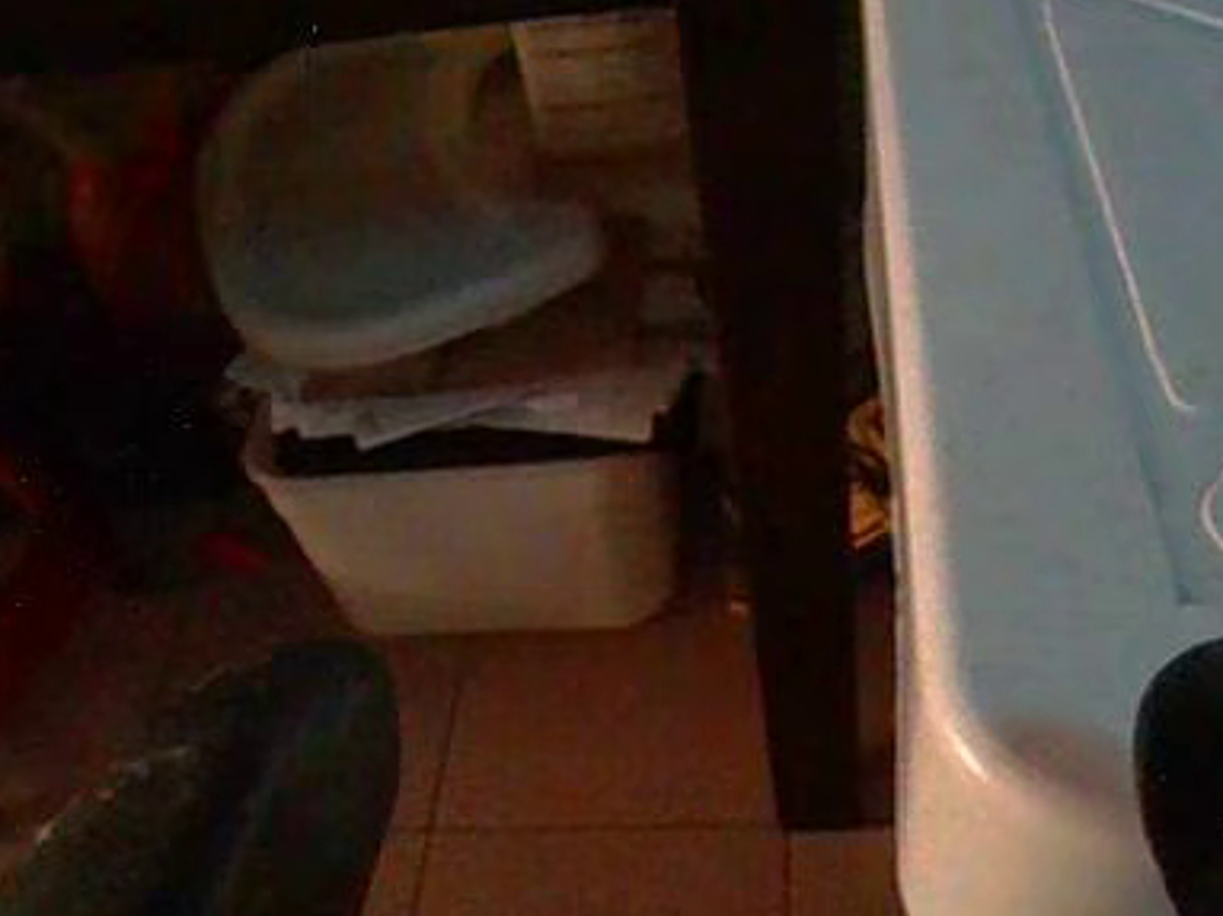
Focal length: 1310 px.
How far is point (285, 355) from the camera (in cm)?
87.6
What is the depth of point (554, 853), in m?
0.896
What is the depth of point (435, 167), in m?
0.963
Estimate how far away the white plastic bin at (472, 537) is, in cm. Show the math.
True size ≈ 27.9 cm
Edge pixels: (285, 520), (676, 557)
Size in pixels = sqrt((676 - 285)^2 + (557 - 520)^2) = 393 px
Depth = focal length * true size / size in pixels = 1310 * 27.9 / 393 = 93.0 cm
